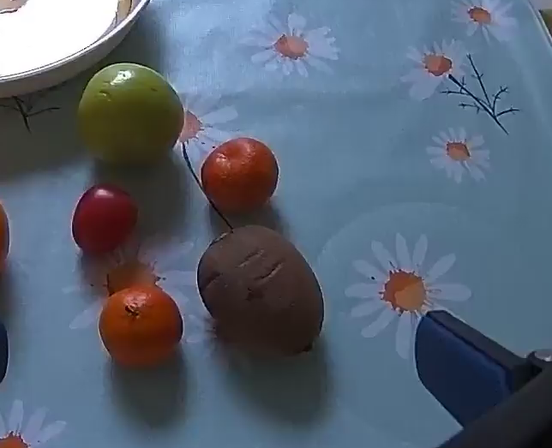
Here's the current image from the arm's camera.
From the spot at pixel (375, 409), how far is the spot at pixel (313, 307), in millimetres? ~57 millimetres
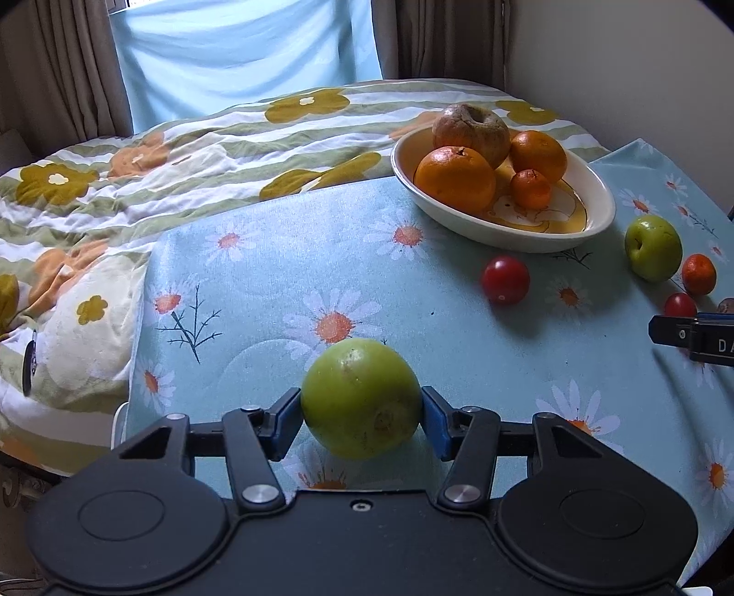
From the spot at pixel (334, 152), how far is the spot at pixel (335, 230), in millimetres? ~556 millimetres
